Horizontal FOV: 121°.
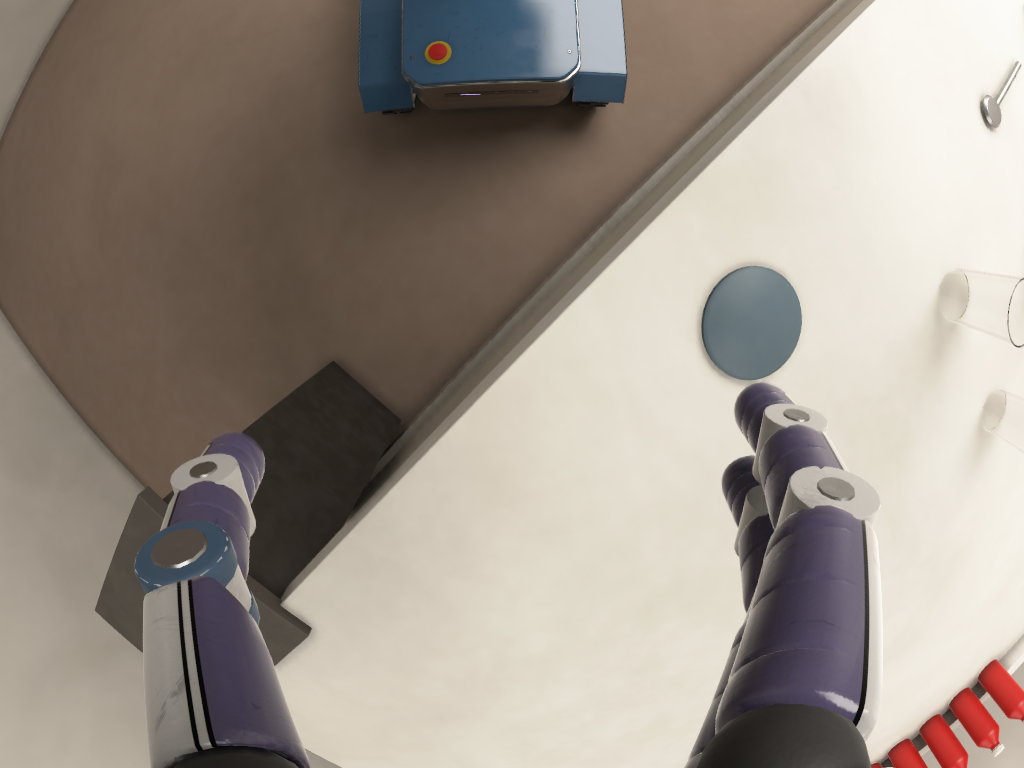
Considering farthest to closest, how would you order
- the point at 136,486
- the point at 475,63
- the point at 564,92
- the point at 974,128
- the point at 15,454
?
1. the point at 136,486
2. the point at 15,454
3. the point at 564,92
4. the point at 475,63
5. the point at 974,128

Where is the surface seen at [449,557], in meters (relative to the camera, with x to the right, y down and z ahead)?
(-0.065, 0.179, 0.477)

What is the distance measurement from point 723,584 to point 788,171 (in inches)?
17.58

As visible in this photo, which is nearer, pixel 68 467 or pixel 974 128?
pixel 974 128

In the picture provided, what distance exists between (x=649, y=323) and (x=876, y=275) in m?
0.260

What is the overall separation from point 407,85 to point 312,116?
33.4cm

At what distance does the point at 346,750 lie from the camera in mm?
608

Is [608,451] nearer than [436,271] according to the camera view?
Yes

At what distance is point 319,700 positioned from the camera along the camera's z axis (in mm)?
563

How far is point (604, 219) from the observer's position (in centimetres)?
105.7

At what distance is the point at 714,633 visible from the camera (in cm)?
52.0

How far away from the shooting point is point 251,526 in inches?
4.18

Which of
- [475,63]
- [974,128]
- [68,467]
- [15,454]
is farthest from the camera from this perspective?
[68,467]

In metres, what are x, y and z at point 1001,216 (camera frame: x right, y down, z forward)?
(0.615, -0.210, 0.359)

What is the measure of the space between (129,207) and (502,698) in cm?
149.0

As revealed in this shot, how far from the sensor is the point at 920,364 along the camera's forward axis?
41.6cm

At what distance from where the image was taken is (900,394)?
0.427 metres

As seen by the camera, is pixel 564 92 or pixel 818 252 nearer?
pixel 818 252

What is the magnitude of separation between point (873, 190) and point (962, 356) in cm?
25.5

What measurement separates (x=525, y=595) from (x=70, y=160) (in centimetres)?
174.2

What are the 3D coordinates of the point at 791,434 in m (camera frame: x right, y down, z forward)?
(0.059, 0.011, 0.090)

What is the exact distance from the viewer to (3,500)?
783 millimetres

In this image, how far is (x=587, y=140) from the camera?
100.4 cm
